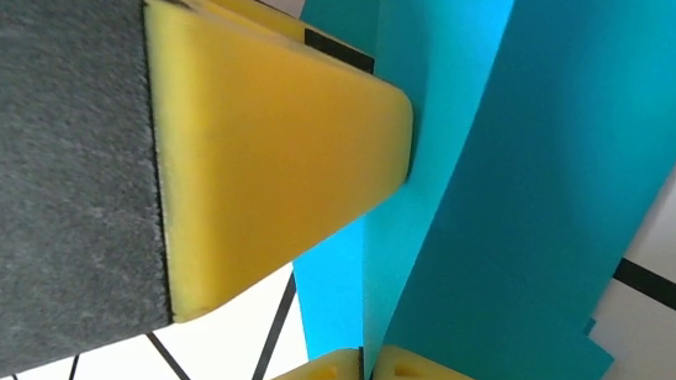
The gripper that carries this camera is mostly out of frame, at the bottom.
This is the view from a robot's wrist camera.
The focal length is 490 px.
Input: Before grasping the paper near 529,168, what lateral and vertical alignment move is needed? Use a full sentence.
Output: The sideways and vertical offset from the gripper's axis to the paper near 529,168 is 1.2 inches right and 1.5 inches up.
Input: Can you tell how far the paper near 529,168 is from the camera? Use a full sentence.
Output: The paper near 529,168 appears at a camera distance of 3.5 inches.
